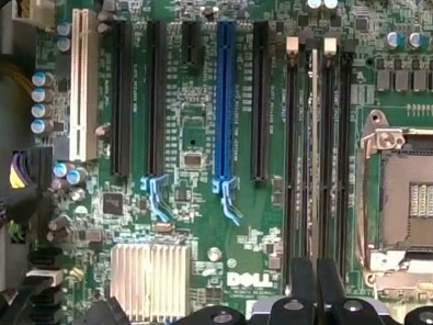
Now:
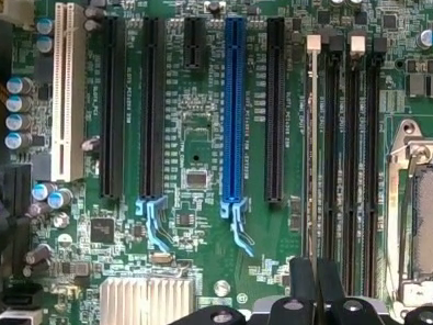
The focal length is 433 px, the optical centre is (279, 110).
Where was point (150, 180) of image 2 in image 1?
[153, 161]
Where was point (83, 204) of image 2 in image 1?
[97, 181]
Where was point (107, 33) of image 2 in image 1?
[116, 35]
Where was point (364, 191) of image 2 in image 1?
[337, 172]
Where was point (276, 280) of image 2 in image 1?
[261, 248]
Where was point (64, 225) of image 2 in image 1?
[80, 199]
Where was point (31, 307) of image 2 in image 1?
[53, 268]
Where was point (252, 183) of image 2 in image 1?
[240, 164]
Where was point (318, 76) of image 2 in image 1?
[298, 72]
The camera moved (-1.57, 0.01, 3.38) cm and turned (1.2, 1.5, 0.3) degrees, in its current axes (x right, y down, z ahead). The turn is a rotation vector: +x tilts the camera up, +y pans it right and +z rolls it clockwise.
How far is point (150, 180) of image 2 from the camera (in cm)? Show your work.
Match in image 1: (153, 161)
Lens distortion: small
Corrected for the turn = (153, 161) rotated by (-1.2, -1.5, -0.3) degrees = (141, 171)
Disparity in x = 141 - 150 = -9 px, too small to triangulate
Depth ≈ 21.2 cm
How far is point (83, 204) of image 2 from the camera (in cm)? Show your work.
Match in image 1: (97, 181)
Lens distortion: small
Corrected for the turn = (97, 181) rotated by (-1.2, -1.5, -0.3) degrees = (83, 192)
Disparity in y = 192 - 204 = -12 px
Pixels from centre = 192 - 110 = 82 px
Depth = (focal length * move down - pixels from centre * move ahead) / disparity = (433 * 0.01 - 82 * 3.38) / (-12) = (4.33 - 277.16) / (-12) = -272.83 / (-12) = 22.7 cm
